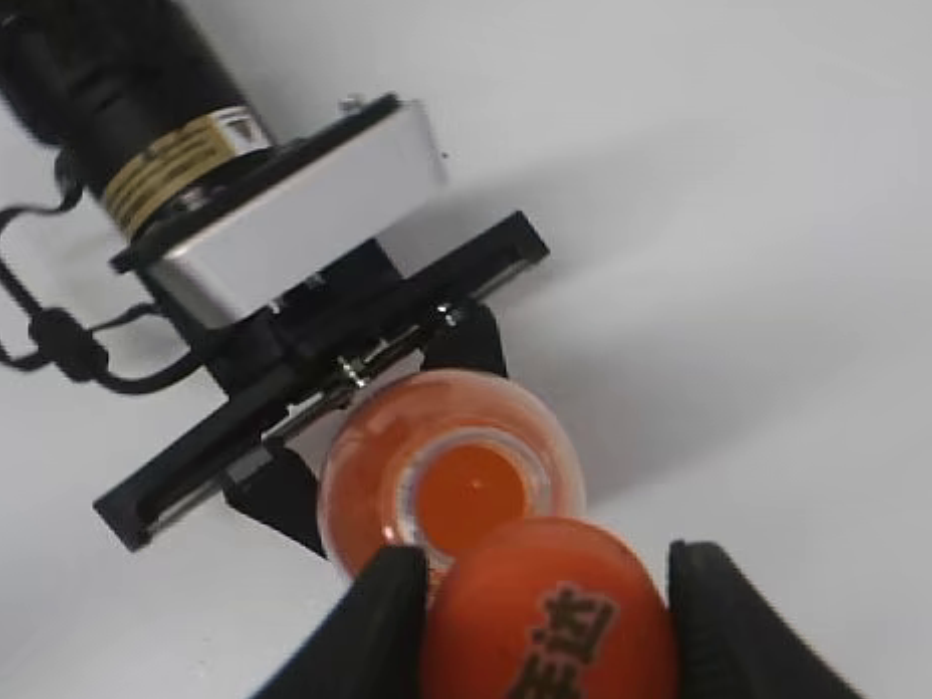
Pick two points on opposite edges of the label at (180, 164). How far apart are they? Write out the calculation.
Actual size ≈ 5.2 cm
Edges: (109, 212), (254, 116)
Size in the image = √((254 − 109)² + (212 − 116)²) = 174 px
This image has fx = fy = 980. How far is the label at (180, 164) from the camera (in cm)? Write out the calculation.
Depth = focal length × actual size ÷ size in the image = 980 × 5.2 ÷ 174 = 29.3 cm
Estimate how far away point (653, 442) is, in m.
0.410
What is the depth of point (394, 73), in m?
0.409
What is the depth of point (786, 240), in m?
0.425
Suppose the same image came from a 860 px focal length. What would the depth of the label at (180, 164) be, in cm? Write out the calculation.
Depth = focal length × actual size ÷ size in the image = 860 × 5.2 ÷ 174 = 25.7 cm
